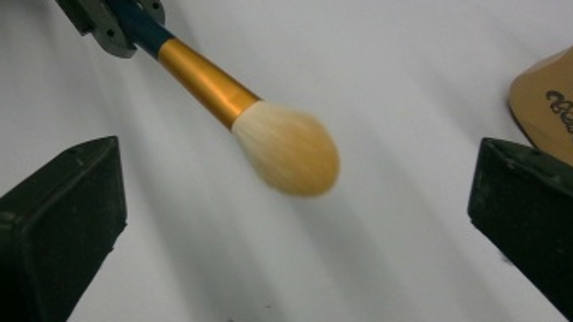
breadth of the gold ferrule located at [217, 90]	1.2 centimeters
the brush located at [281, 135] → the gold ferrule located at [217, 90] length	2.9 centimeters
